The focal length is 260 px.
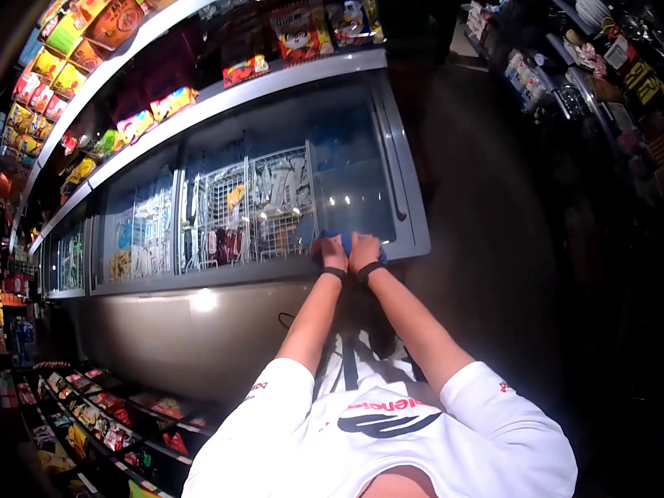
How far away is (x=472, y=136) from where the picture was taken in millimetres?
1380

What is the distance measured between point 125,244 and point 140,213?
0.929ft

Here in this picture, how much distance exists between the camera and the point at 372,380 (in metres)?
0.501

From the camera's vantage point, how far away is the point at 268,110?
101.1cm

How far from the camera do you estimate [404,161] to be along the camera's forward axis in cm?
71.2

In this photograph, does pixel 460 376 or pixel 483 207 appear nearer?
pixel 460 376

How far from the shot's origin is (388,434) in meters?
0.247

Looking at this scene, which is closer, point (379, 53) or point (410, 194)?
point (379, 53)

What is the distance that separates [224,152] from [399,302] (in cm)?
113.6

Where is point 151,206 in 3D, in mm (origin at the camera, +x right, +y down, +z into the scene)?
(-1072, -241, 1216)

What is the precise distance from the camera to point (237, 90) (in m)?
0.533

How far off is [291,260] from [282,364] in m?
0.551

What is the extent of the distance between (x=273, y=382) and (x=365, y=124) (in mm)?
1081

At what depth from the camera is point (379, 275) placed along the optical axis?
487mm

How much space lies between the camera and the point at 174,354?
6.150 feet

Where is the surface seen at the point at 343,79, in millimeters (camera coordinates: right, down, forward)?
(44, -771, 981)

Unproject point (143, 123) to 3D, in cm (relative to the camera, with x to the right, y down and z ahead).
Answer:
(-58.7, -37.7, 55.2)

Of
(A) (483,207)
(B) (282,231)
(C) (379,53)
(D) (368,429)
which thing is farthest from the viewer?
(A) (483,207)

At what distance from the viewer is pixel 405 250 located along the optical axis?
0.687m

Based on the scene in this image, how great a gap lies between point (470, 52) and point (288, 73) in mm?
2341

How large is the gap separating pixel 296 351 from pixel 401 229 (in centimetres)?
48.1

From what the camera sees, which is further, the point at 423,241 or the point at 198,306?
the point at 198,306

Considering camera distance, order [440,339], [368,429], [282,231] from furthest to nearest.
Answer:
1. [282,231]
2. [440,339]
3. [368,429]
